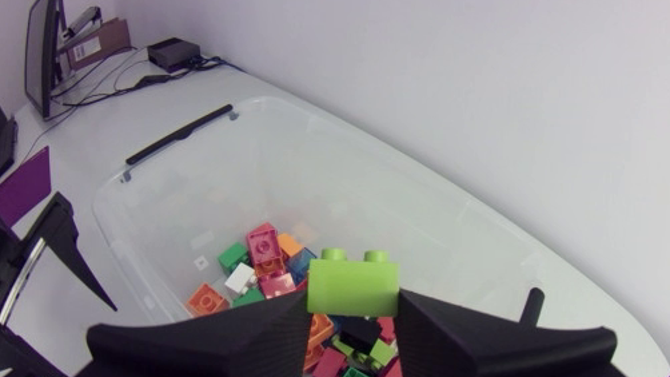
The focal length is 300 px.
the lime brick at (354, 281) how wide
I'd put it at 2.0cm.
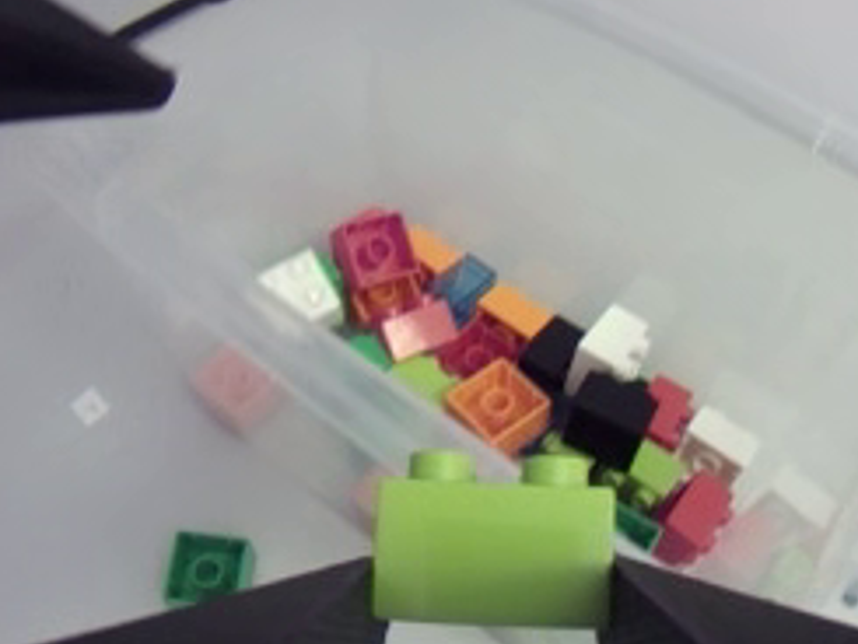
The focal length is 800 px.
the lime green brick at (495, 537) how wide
I'd put it at 1.9cm.
